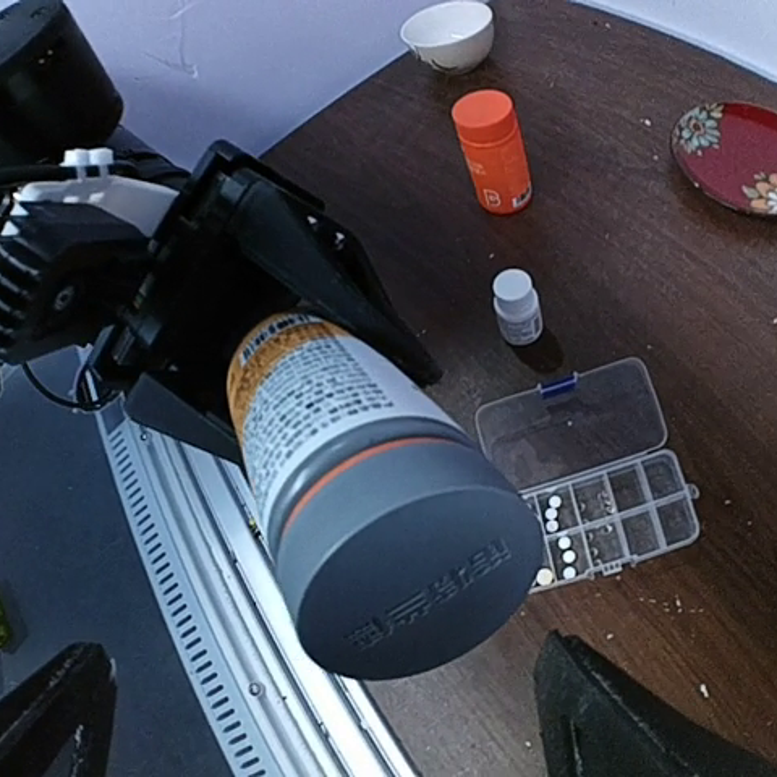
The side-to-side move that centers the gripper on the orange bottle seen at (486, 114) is 13.4 cm to the right.
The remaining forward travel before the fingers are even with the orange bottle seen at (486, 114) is 38.2 cm.
